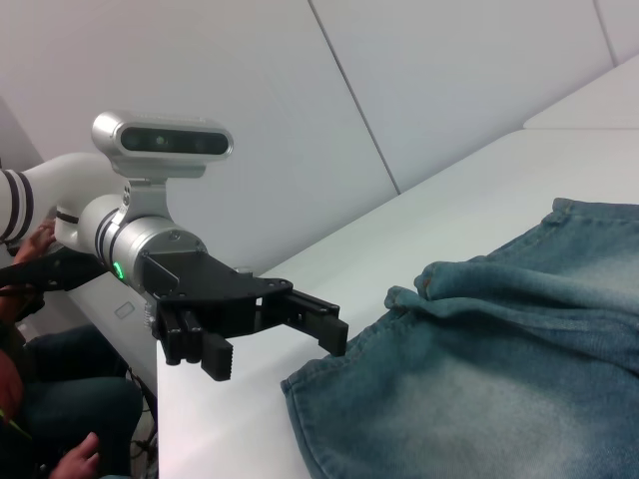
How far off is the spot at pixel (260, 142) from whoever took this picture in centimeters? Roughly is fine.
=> ~83 cm
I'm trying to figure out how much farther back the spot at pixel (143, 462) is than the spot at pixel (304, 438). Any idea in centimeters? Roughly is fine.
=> ~132 cm
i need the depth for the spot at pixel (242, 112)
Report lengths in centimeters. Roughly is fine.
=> ~81 cm
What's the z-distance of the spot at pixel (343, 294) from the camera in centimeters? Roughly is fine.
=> ~65 cm
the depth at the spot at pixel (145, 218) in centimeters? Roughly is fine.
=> ~45 cm
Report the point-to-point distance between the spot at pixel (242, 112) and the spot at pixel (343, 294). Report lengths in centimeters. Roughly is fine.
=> ~31 cm
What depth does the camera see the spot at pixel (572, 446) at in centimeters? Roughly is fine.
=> ~31 cm
